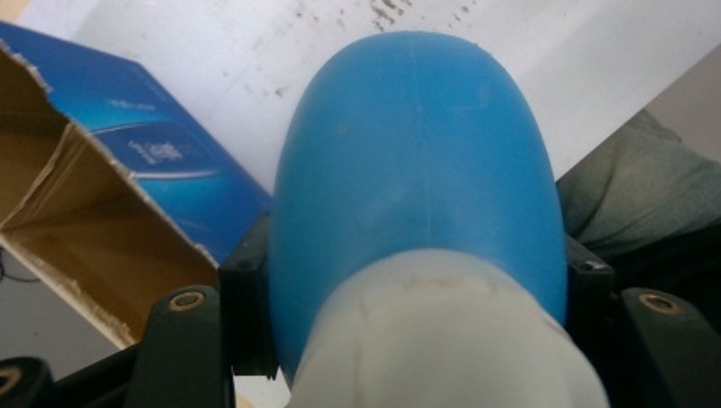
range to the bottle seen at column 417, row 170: 2.8in
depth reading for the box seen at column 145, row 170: 9.9in
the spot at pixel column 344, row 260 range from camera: 2.7in
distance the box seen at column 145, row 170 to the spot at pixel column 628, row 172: 20.2in
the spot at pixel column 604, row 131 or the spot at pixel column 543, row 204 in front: The spot at pixel column 543, row 204
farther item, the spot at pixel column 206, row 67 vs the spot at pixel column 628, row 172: The spot at pixel column 628, row 172
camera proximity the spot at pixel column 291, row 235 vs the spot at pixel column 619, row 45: The spot at pixel column 291, row 235
